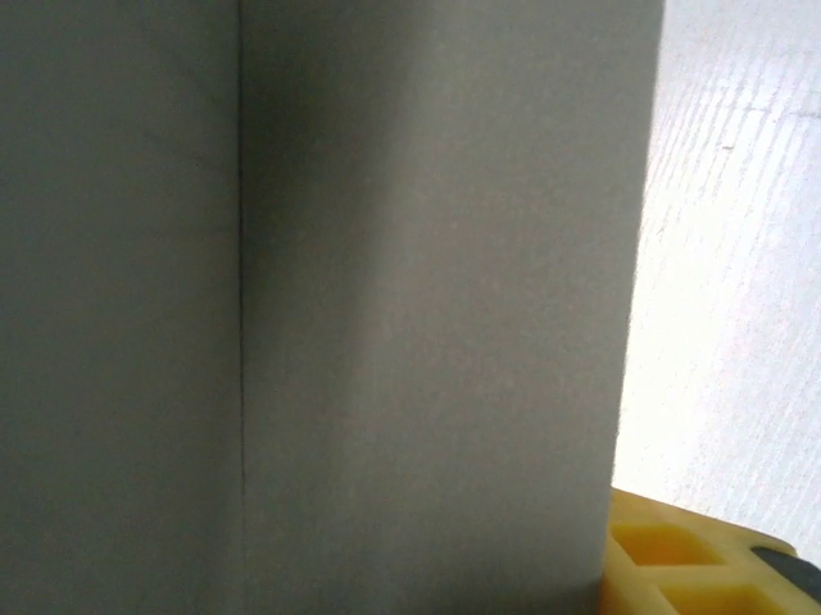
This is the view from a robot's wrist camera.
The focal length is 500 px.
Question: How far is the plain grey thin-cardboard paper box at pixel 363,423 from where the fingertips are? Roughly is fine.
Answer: The fingertips are 0.04 m from the plain grey thin-cardboard paper box at pixel 363,423.

